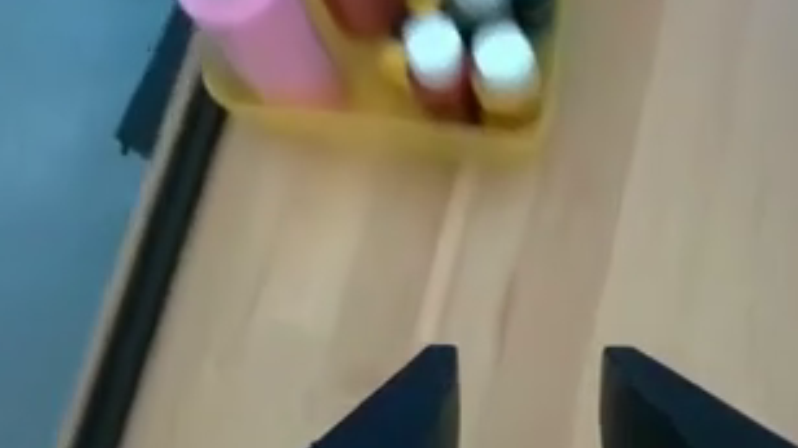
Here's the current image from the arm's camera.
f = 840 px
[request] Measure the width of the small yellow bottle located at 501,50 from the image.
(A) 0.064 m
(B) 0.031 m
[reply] (B)
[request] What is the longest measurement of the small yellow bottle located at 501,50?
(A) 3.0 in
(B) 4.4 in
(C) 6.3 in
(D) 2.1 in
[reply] (D)
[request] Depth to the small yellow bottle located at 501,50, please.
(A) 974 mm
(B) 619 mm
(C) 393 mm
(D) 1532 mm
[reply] (C)
